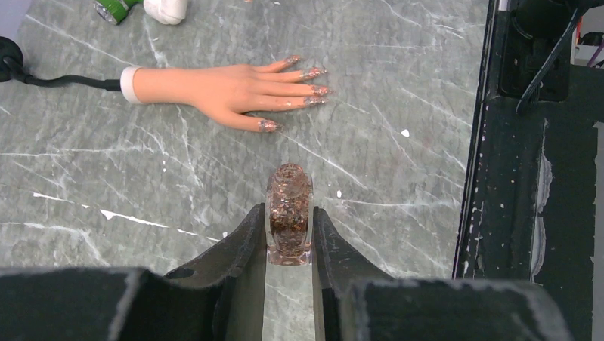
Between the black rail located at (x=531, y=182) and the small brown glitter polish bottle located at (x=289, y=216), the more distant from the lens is the black rail.
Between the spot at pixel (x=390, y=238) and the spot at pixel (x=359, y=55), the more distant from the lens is the spot at pixel (x=359, y=55).
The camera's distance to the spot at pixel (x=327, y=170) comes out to 0.388 m.
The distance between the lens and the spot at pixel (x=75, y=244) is 0.417 m.
